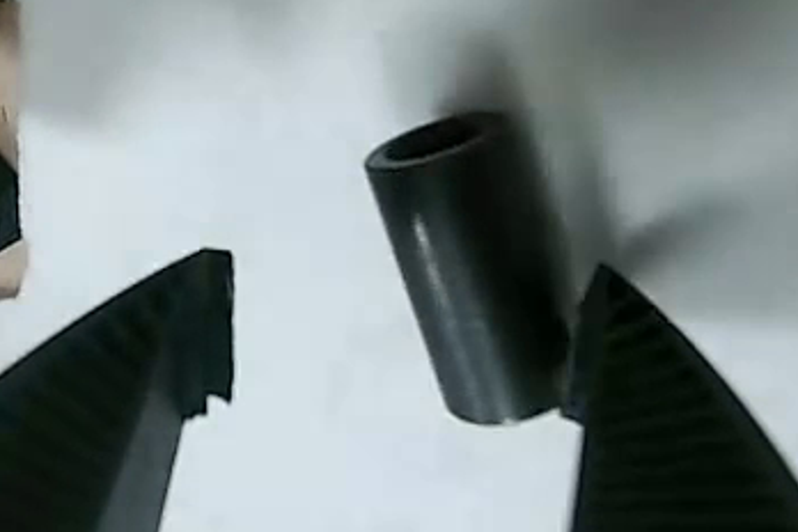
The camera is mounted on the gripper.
Looking at the picture, what's the actual width of the black sleeve at 468,267?
Answer:
Close to 2.0 centimetres.
How far is the black sleeve at 468,267 to the table at 319,507?
Answer:
roughly 7.1 centimetres
Which sits closer to the camera, the black sleeve at 468,267 or the table at 319,507, in this frame?
Answer:
It looks like the black sleeve is nearer.
